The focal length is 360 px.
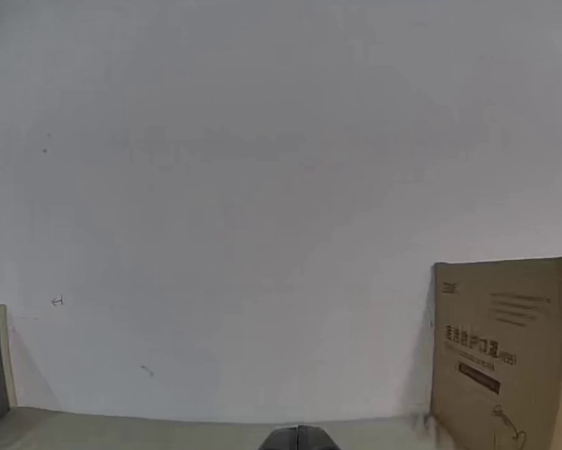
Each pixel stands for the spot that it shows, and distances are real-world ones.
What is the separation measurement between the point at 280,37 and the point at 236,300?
91.8 cm

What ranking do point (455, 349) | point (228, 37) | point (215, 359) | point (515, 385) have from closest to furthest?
1. point (515, 385)
2. point (455, 349)
3. point (215, 359)
4. point (228, 37)

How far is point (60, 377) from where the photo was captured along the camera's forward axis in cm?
101.7

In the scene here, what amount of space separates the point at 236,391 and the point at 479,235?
94.2 centimetres

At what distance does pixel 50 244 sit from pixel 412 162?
1259 mm

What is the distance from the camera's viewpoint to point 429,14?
1177 mm

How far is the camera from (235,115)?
3.717ft

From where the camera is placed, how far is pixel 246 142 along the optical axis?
1119mm

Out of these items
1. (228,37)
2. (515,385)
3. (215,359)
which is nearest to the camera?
(515,385)

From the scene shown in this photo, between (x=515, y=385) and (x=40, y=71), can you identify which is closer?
(x=515, y=385)

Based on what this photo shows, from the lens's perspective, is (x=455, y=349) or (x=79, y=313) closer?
(x=455, y=349)

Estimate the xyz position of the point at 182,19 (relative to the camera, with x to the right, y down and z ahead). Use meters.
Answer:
(-0.373, -0.792, 1.196)

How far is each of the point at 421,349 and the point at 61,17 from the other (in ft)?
6.436

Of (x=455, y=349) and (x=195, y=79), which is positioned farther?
(x=195, y=79)

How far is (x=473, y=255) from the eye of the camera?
1.056 metres

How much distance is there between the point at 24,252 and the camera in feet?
3.551

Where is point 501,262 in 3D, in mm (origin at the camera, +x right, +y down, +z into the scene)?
(493, 68, 692)

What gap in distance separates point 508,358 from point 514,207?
25.89 inches

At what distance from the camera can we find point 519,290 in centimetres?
61.2

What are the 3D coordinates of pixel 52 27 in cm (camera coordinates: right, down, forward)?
(-99.4, -91.2, 122.3)

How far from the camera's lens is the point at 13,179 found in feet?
3.687

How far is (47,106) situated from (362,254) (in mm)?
1295

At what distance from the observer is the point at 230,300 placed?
1049 millimetres
